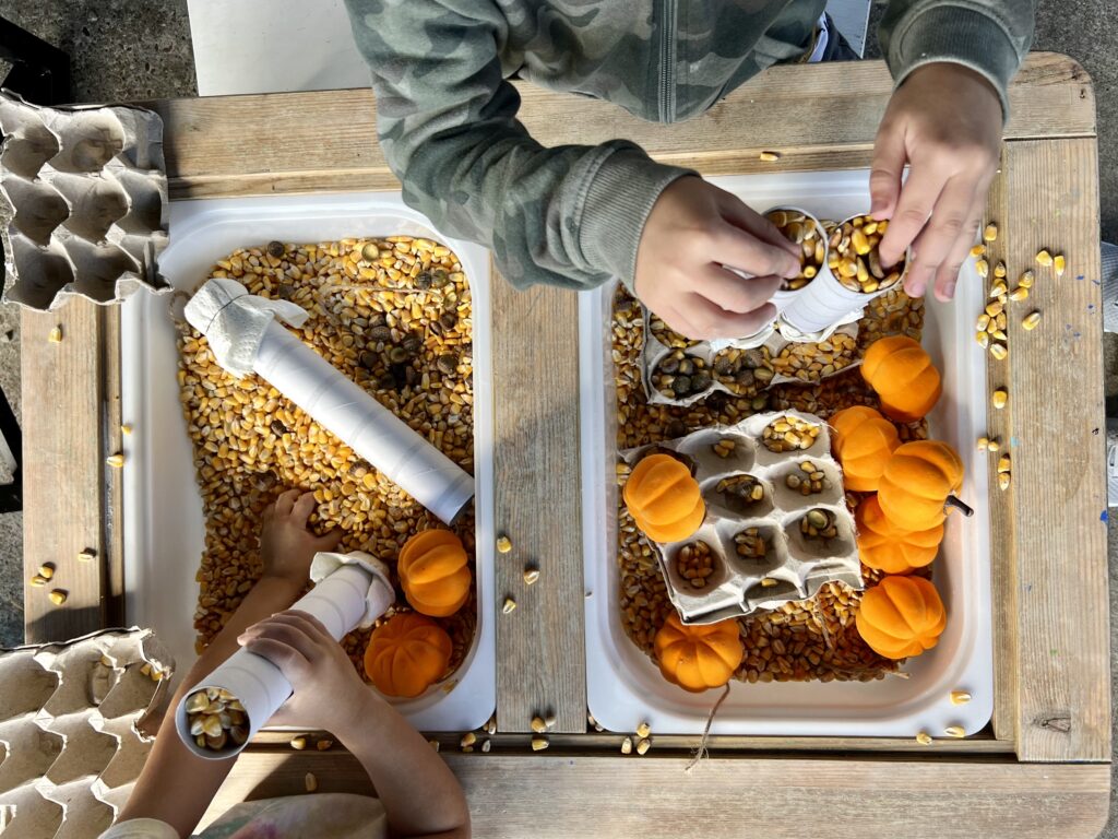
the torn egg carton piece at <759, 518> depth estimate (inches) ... 30
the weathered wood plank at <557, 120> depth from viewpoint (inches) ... 30
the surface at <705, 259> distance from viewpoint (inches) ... 20
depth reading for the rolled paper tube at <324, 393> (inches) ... 31
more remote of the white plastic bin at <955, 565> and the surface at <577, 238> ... white plastic bin at <955, 565>
